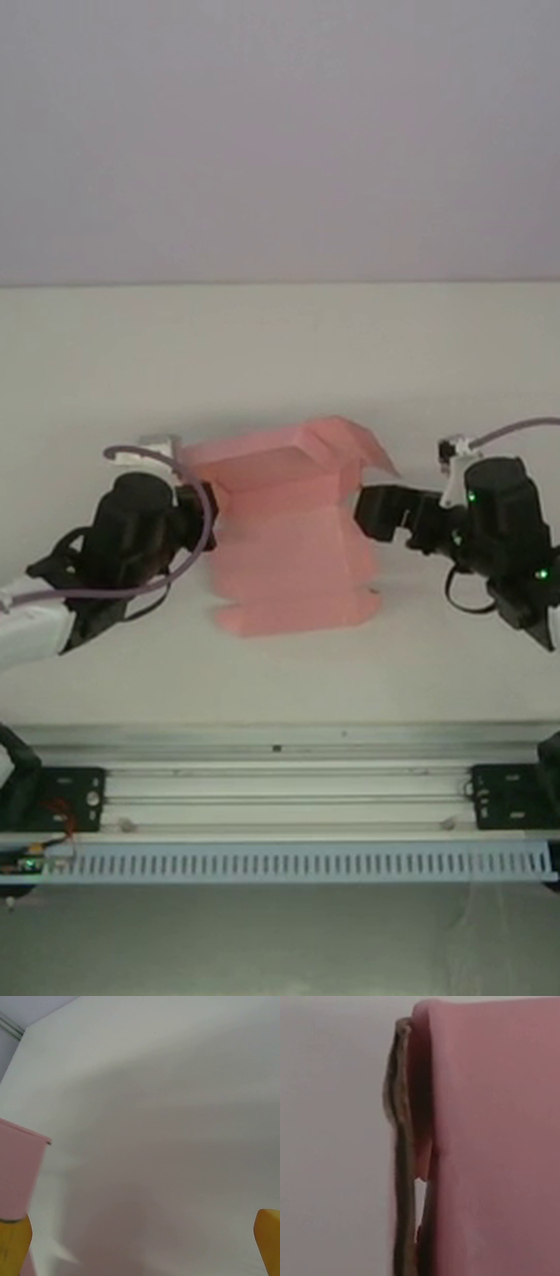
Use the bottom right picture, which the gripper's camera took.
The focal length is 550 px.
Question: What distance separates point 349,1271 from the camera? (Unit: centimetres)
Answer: about 22.2cm

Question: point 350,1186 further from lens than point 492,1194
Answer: yes

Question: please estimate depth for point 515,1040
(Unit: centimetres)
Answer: about 8.0cm

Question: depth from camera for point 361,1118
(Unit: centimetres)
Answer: about 26.1cm

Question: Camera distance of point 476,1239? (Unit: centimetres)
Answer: about 6.1cm

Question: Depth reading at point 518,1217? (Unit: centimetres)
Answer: about 6.2cm

